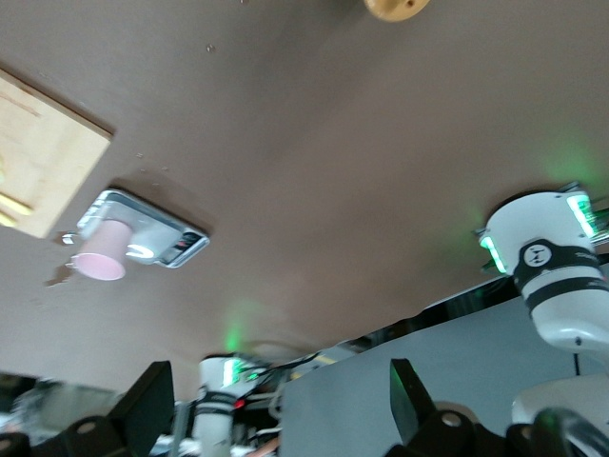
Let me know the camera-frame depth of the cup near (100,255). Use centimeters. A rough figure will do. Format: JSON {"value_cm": 58}
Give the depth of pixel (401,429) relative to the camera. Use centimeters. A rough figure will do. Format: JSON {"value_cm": 13}
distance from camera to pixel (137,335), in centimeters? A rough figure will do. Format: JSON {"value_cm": 113}
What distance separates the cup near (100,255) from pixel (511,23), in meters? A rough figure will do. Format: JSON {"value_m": 0.65}
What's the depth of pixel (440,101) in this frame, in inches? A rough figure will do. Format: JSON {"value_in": 20}
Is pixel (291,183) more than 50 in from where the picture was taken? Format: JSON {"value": false}
